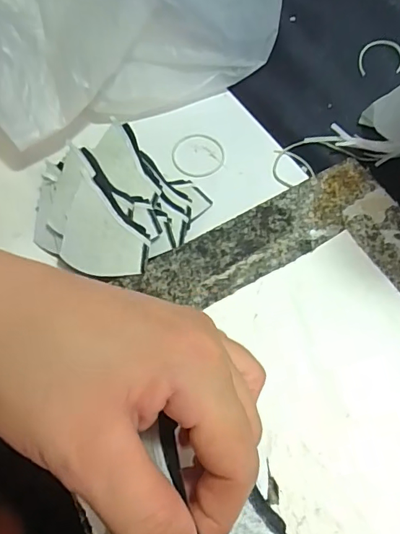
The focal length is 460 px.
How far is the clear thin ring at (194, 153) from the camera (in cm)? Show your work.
Edge pixels: (171, 156), (225, 156)
True size ≈ 4.9 cm
Size in pixels = 225 - 171 = 54 px
Distance = focal length · true size / size in pixels = 460 · 4.9 / 54 = 41.7 cm
